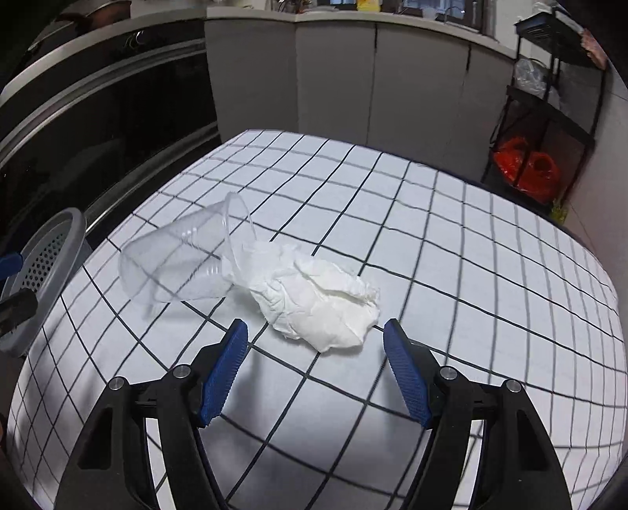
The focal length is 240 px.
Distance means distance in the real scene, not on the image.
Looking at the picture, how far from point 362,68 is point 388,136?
328 millimetres

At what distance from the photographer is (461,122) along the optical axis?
680 millimetres

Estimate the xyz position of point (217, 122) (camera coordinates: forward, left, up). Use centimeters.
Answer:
(62.4, 31.5, 46.7)

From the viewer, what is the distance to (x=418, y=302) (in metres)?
0.159

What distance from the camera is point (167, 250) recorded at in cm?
12.4

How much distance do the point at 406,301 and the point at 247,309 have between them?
0.110 m

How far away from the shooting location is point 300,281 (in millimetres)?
143

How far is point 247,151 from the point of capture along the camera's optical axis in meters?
0.315

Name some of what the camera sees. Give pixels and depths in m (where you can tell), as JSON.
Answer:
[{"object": "clear plastic cup", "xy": [181, 255]}, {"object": "crumpled white tissue", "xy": [318, 302], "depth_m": 0.136}]

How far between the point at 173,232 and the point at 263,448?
0.443ft

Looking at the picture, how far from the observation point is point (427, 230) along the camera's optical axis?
8.13 inches

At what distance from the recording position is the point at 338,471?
94 mm

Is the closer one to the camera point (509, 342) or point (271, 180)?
point (509, 342)

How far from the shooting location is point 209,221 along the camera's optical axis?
12.3 centimetres

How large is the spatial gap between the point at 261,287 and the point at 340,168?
19.7 centimetres

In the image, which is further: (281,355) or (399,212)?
(399,212)

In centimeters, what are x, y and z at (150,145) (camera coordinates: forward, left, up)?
(45.6, 42.6, 31.7)

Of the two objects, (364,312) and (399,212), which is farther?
(399,212)
